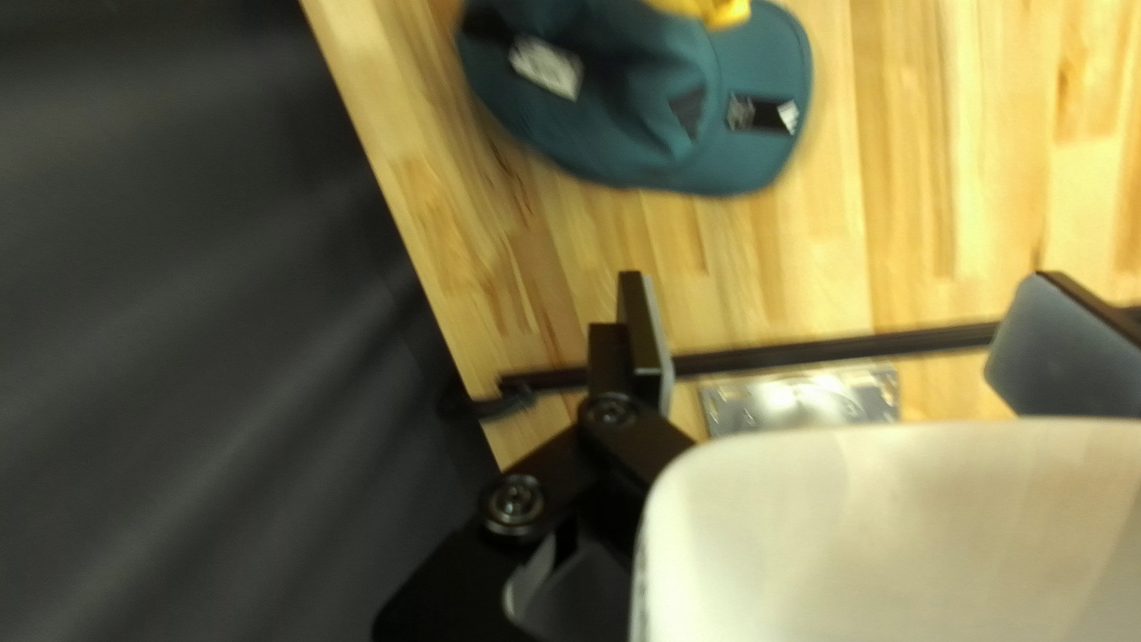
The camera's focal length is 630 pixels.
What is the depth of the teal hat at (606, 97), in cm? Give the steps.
Actual span ≈ 25.2 cm
Opposite edges: (479, 97), (809, 97)
Apparent span = 809 − 479 = 330 px
Distance = focal length × actual span / apparent span = 630 × 25.2 / 330 = 48.1 cm
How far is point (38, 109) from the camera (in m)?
0.385
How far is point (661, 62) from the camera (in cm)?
46.1
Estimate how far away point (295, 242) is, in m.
0.599
